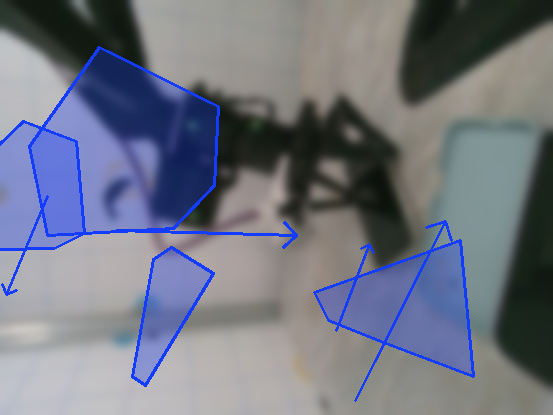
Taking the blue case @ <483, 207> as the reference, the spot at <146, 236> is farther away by 41.2 cm.
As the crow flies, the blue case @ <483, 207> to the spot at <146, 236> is 57.8 cm.
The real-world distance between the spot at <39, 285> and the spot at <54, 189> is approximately 18.3 cm.
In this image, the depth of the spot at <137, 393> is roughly 52.2 cm.
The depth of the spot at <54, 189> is 59.2 cm.
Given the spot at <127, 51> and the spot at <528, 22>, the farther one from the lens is the spot at <127, 51>.
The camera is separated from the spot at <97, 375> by 55.2 cm.
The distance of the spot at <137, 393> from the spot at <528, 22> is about 62.3 cm.
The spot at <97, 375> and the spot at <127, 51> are 62.2 cm apart.
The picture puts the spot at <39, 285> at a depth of 61.7 cm.
